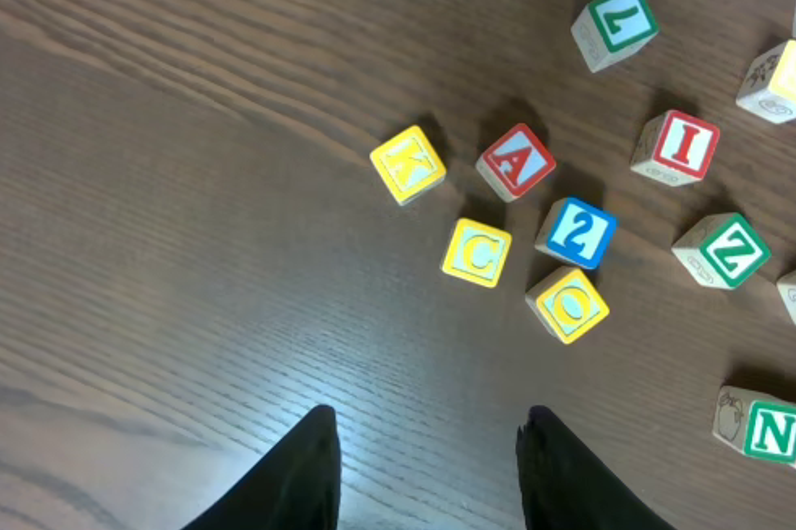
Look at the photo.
whats the distance to the green-faced cube at pixel (x=613, y=28) from the gripper fingers
a. 41.1cm
b. 25.4cm
c. 15.6cm
Answer: b
If the end effector travels 8cm straight along where it's pointed, does it stop short of the yellow block at pixel (x=406, y=159)?
a. Yes
b. No
Answer: a
If I wanted my jaws lined up with the yellow block at pixel (x=406, y=159), how far would I slide sideways?
Answer: 0.9cm to the left.
